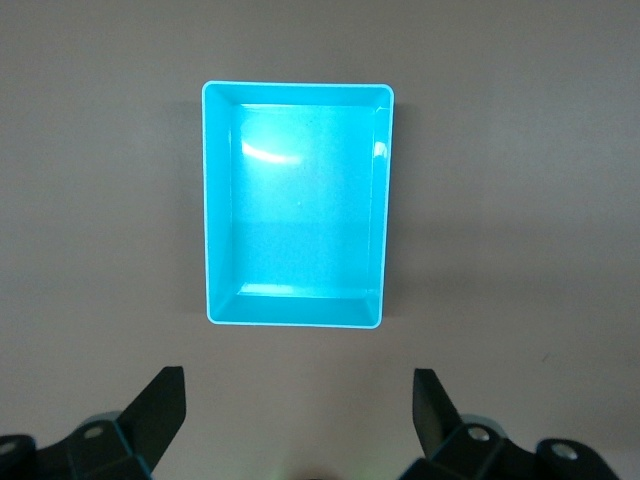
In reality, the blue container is 25 centimetres wide.
